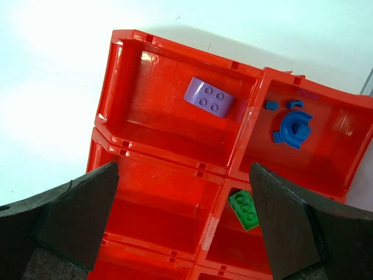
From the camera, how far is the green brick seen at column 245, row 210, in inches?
It's roughly 13.1 inches from the lens.
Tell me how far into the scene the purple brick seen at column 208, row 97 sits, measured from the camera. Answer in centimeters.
About 29.2 centimeters.
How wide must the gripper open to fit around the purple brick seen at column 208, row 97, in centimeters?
About 3.2 centimeters.
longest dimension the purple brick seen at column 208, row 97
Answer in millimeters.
Roughly 60 millimeters at its longest.
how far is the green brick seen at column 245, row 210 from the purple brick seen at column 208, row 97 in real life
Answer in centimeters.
My estimate is 17.2 centimeters.
